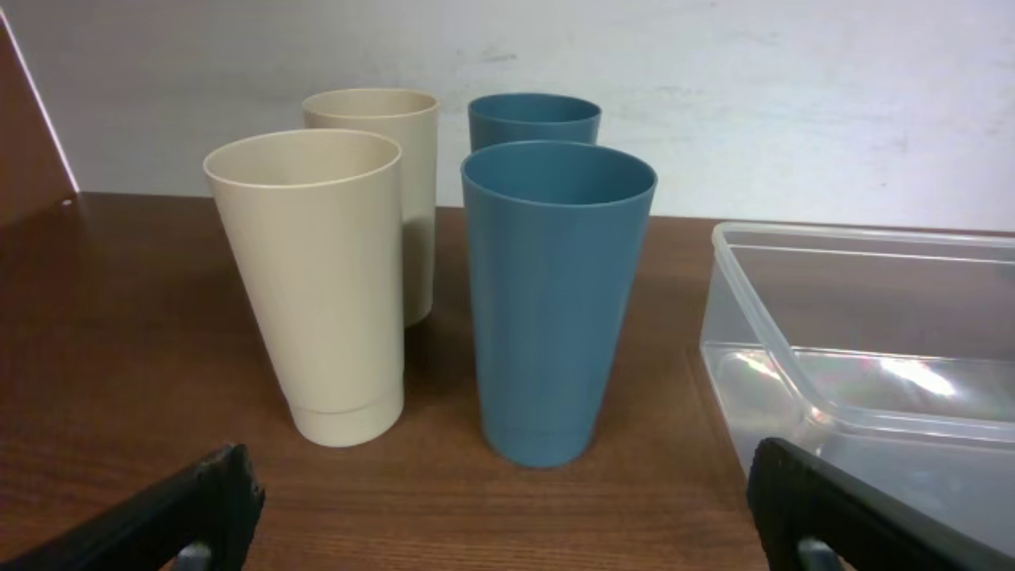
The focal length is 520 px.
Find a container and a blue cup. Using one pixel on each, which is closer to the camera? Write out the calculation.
Container: pixel (858, 333), depth ~ 38.3 cm
Blue cup: pixel (541, 240), depth ~ 21.0 cm
Comparison: 21.0 < 38.3
Closer to the camera: blue cup
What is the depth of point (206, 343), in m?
0.387
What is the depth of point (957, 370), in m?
0.379
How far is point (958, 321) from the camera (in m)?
0.370
